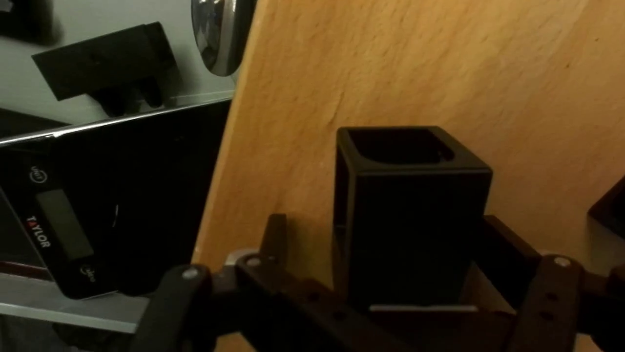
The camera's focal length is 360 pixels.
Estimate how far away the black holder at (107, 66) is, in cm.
23.4
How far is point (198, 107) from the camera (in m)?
0.259
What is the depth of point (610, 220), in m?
0.172
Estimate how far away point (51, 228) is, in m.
0.282
